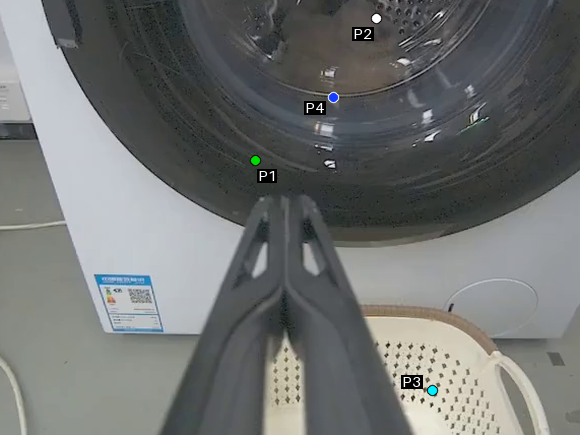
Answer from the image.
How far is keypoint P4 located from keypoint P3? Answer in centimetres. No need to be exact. Straight-line distance, keypoint P4 to keypoint P3: 36 centimeters.
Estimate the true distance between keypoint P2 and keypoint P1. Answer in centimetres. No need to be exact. A string stretched from keypoint P2 to keypoint P1 would measure 17 centimeters.
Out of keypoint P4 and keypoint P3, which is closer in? Measured from the camera, the closer of keypoint P4 and keypoint P3 is keypoint P4.
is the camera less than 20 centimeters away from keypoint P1 No.
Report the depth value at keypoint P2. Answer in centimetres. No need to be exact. The z-distance from the camera to keypoint P2 is 44 centimeters.
